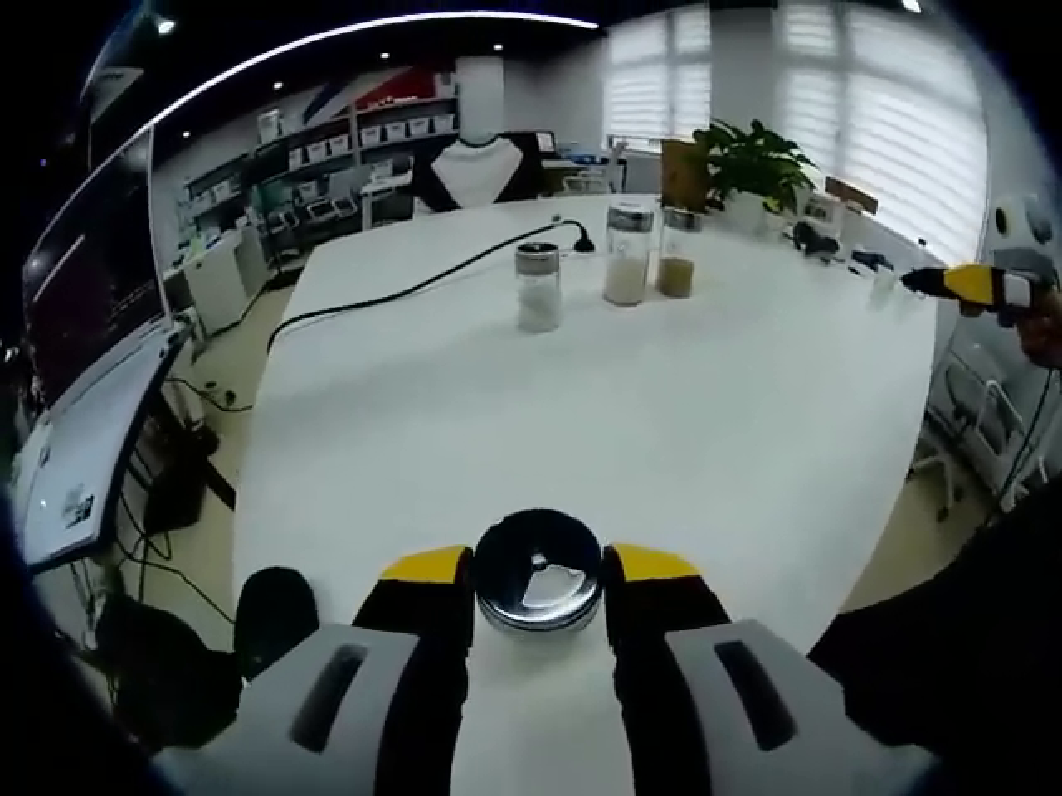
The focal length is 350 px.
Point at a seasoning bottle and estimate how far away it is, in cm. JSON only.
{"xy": [536, 257], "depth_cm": 32.4}
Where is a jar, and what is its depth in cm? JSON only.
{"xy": [628, 219], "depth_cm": 35.7}
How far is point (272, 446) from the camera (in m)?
0.248
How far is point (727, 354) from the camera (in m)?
0.347
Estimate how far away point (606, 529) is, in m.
0.203
